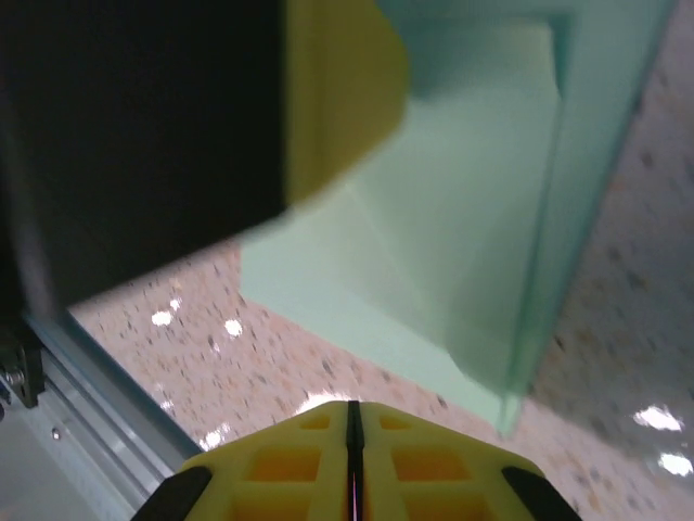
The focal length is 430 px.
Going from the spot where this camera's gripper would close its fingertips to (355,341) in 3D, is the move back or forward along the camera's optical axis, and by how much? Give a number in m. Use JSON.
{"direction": "forward", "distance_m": 0.034}

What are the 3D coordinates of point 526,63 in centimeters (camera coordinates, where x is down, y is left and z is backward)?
(-3.9, -3.5, -8.2)

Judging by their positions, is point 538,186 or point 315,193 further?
point 538,186

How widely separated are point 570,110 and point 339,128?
48 mm

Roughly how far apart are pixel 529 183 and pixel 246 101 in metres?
0.062

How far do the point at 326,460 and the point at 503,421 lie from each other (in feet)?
0.197

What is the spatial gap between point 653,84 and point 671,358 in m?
0.051

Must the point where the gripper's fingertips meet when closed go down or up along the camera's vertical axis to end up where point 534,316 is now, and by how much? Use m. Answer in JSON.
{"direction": "up", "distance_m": 0.023}

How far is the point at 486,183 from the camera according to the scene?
3.65 inches

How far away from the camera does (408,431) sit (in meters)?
0.074

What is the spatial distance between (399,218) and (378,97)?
0.040m

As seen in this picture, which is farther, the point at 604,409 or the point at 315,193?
the point at 604,409

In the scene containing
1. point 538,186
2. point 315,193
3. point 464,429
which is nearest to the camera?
point 315,193

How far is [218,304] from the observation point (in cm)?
16.0

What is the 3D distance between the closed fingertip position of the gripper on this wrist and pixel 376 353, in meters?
0.032

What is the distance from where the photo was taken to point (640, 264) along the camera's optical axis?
8.0 centimetres

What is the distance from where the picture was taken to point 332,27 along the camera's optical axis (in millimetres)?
55

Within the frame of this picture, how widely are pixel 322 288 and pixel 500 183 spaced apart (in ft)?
0.197

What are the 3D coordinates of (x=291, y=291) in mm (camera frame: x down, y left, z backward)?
(8, 18, -136)

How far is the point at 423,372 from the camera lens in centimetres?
11.6

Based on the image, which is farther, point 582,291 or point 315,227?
point 315,227

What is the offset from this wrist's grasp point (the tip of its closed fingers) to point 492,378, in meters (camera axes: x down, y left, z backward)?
(-0.007, -0.034, -0.011)

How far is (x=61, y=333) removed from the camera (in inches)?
10.45

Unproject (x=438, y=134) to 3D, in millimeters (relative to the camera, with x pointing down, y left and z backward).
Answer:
(-29, -20, -96)

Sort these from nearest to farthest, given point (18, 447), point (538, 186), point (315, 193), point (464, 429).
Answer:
point (315, 193), point (538, 186), point (464, 429), point (18, 447)

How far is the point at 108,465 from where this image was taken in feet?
0.897

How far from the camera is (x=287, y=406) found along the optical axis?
0.154 meters
